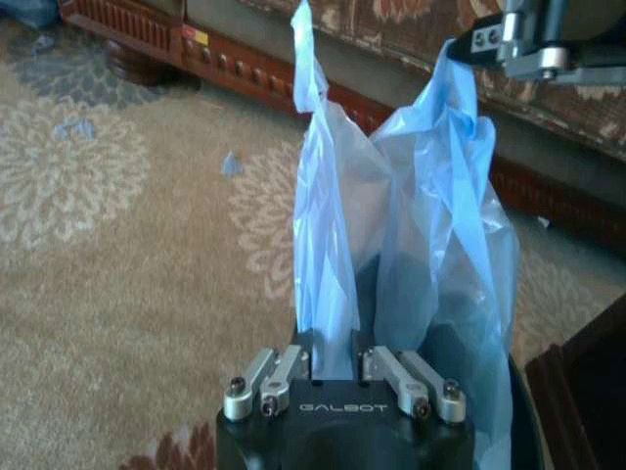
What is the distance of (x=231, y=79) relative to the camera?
74.3 cm

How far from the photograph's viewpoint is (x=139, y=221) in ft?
1.886

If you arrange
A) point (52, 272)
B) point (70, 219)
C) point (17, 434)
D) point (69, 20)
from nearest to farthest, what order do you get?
point (17, 434) → point (52, 272) → point (70, 219) → point (69, 20)

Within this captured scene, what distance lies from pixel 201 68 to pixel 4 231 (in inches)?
17.12

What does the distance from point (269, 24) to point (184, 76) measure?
33.2cm

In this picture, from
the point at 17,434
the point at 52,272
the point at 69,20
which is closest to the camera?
the point at 17,434

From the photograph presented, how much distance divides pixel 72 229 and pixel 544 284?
1029 mm

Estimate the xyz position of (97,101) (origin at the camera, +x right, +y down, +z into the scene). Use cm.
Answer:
(-50.0, -23.1, 72.0)

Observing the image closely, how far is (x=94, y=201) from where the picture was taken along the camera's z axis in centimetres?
56.8

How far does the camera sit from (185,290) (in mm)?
527

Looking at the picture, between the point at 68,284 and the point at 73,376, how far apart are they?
0.384ft

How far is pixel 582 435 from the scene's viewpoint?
1.699ft

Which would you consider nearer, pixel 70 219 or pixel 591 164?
pixel 70 219

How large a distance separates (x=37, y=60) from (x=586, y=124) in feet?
3.932

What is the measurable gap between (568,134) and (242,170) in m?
0.706

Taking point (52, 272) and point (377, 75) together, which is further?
point (377, 75)

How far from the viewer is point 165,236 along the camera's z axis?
57.4 centimetres

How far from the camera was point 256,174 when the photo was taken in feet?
2.432

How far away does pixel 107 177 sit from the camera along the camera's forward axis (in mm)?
607

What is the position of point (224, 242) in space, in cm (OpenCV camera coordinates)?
(-17.7, 0.7, 60.7)

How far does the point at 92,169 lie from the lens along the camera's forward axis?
60.6 cm

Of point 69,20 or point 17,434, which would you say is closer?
point 17,434

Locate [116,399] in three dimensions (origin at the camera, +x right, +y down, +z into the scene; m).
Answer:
(-0.260, 0.158, 0.411)
